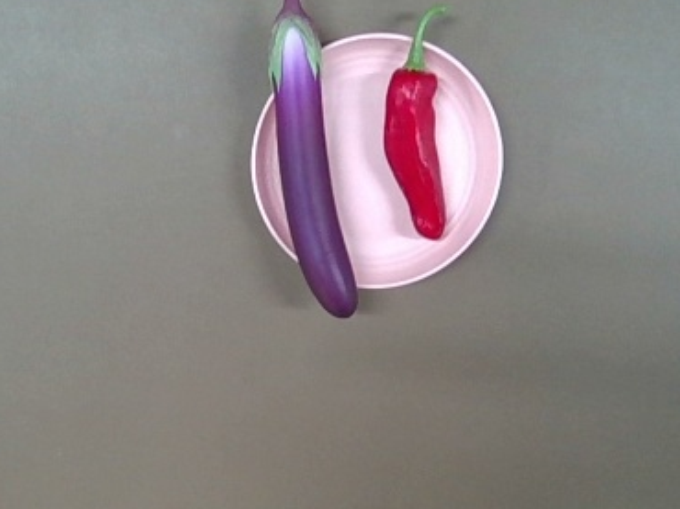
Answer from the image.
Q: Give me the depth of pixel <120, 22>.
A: 0.572 m
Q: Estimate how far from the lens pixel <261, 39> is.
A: 0.580 m
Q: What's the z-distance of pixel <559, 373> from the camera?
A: 0.638 m
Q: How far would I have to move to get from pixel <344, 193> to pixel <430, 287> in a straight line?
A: 0.110 m
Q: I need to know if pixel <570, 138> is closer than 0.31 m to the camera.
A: no
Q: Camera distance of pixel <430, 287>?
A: 0.620 m
